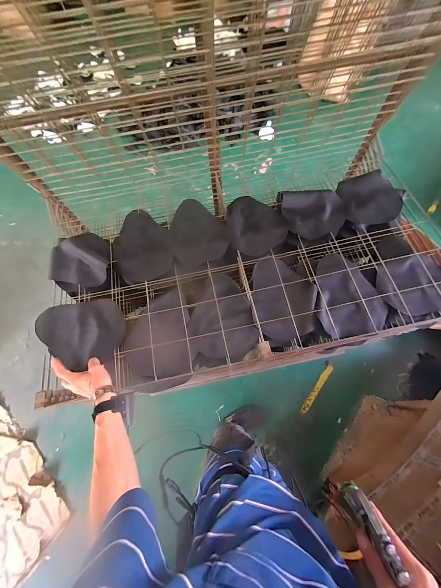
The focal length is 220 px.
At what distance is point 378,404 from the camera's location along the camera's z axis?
1.322 m

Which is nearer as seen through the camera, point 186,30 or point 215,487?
point 215,487

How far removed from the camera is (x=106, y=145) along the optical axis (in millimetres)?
662

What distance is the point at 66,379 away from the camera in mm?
506

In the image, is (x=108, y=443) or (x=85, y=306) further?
(x=85, y=306)

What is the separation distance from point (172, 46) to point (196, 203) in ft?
1.214

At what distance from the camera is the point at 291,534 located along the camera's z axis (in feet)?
1.159

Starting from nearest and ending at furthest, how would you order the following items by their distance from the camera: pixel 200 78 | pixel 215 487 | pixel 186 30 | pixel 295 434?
pixel 215 487 < pixel 186 30 < pixel 200 78 < pixel 295 434

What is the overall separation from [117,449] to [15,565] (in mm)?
1771

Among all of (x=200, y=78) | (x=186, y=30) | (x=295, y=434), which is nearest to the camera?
(x=186, y=30)

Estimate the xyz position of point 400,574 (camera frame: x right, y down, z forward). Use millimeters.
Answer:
(240, 374, 285)

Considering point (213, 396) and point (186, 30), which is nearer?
point (186, 30)

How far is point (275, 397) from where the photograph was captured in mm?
1379

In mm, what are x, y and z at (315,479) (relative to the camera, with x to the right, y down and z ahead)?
(535, 1048, 1213)

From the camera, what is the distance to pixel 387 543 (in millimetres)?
305

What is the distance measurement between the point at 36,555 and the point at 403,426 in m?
2.217

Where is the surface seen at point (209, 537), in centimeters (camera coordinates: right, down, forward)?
(-1.7, 36.6, 32.1)

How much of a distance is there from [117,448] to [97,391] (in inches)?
5.05

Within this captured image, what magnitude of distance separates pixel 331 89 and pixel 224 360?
2.811 feet

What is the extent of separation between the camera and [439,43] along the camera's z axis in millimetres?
563

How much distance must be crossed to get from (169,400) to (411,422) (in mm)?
1339

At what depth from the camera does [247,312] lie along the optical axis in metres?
0.629

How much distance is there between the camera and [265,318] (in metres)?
0.623
